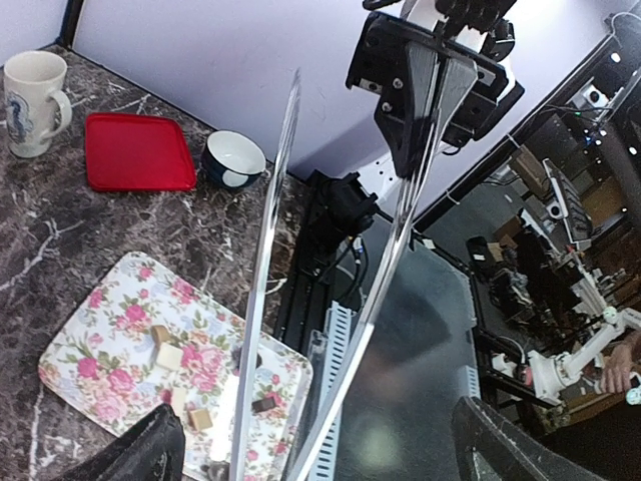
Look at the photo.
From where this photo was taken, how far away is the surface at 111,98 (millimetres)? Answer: 556 millimetres.
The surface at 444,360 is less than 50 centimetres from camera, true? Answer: No.
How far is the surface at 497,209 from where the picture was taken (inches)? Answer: 166.0 inches.
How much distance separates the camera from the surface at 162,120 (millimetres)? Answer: 590 millimetres.
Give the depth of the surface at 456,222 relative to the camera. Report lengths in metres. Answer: 3.240 metres.
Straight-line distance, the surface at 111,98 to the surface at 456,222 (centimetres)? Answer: 325.4 centimetres.
